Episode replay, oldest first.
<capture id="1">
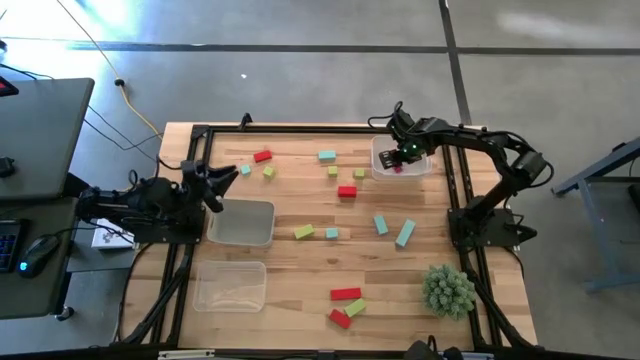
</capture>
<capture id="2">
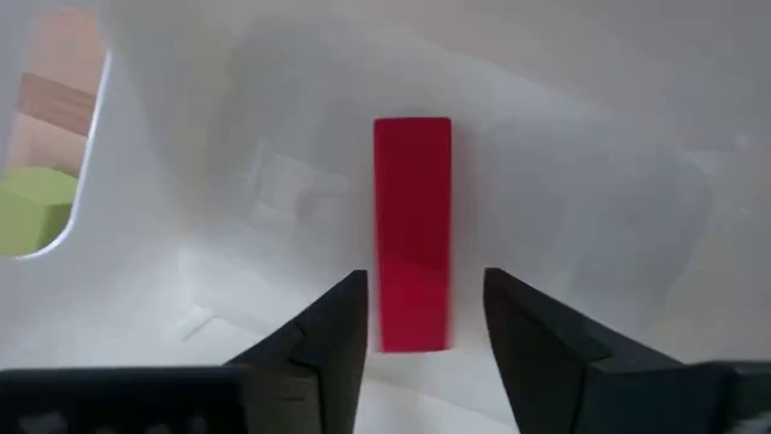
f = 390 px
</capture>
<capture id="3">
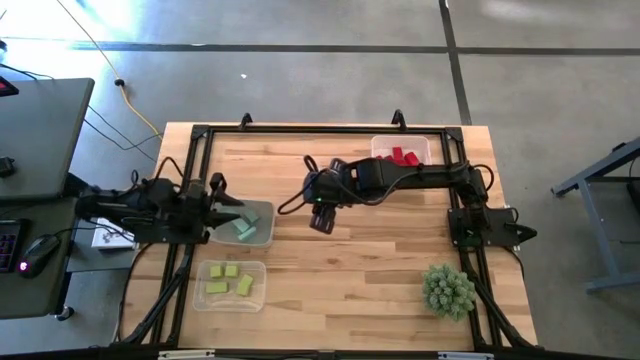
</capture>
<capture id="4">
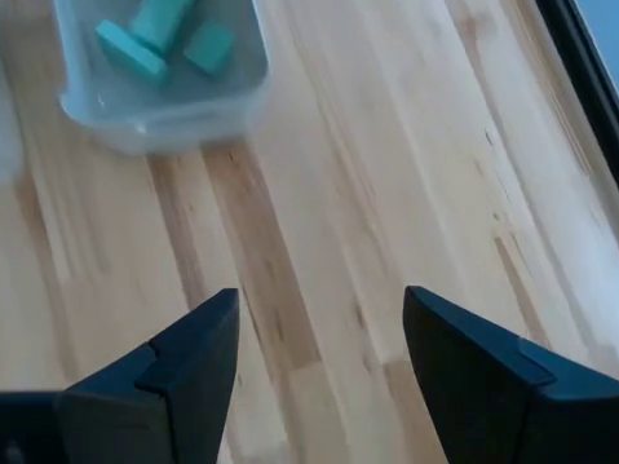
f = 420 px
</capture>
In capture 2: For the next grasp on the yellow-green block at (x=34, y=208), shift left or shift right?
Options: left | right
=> left
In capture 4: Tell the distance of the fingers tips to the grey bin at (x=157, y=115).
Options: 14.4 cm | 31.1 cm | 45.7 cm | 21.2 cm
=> 21.2 cm
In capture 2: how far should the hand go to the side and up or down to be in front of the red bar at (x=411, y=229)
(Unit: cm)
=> left: 0.5 cm and up: 0.7 cm
